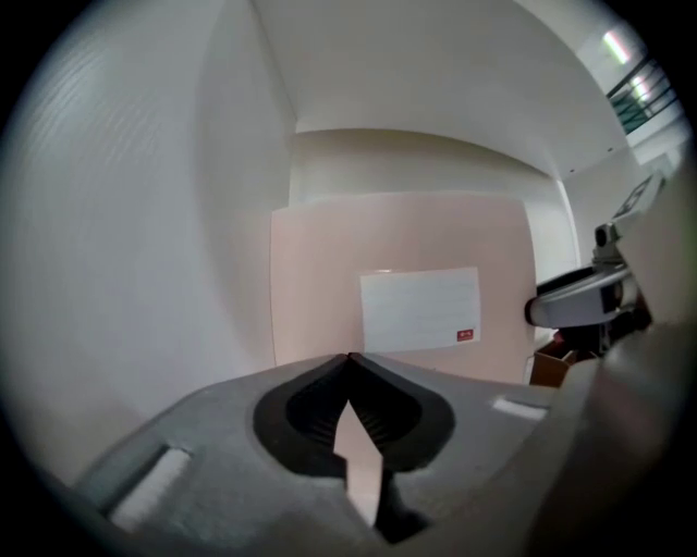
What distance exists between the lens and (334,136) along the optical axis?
0.27 metres

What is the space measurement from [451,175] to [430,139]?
0.09m

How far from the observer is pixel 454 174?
246 mm

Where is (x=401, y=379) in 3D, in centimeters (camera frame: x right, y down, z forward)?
(2.4, 4.8, 6.7)

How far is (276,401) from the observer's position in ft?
0.15

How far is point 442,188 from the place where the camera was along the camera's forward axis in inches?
9.69

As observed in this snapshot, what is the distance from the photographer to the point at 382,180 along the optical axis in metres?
0.25

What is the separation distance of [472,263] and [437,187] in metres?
0.18

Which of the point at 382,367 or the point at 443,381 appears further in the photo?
the point at 382,367

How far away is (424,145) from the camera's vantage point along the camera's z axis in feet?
0.83

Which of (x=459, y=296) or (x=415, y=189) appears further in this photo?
(x=415, y=189)

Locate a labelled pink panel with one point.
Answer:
(403,234)

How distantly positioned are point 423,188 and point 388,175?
6.4cm

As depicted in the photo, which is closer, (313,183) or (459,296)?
(459,296)

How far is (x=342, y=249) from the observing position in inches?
6.42

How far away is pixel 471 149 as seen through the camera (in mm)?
243

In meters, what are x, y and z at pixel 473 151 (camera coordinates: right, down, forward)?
(0.257, -0.257, 0.243)

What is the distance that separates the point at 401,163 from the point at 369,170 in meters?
0.06
